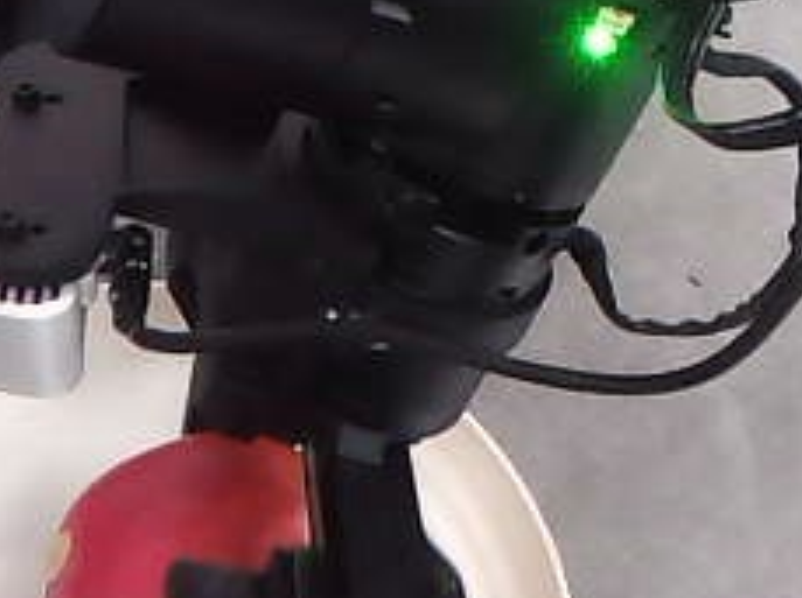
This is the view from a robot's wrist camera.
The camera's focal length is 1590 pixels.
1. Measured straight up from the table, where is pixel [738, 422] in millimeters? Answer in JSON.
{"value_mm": 0}
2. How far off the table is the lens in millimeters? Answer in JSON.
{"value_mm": 378}
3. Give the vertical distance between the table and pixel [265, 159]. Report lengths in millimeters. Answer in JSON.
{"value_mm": 182}
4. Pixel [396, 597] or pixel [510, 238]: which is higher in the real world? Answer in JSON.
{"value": "pixel [510, 238]"}
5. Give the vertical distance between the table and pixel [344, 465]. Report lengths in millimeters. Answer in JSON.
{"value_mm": 115}
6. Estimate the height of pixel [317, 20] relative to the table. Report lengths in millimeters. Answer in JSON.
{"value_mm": 222}
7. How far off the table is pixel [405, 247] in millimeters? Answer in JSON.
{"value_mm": 176}
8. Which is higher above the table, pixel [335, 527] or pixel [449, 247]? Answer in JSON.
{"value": "pixel [449, 247]"}
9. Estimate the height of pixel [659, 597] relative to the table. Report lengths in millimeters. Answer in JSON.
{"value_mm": 0}
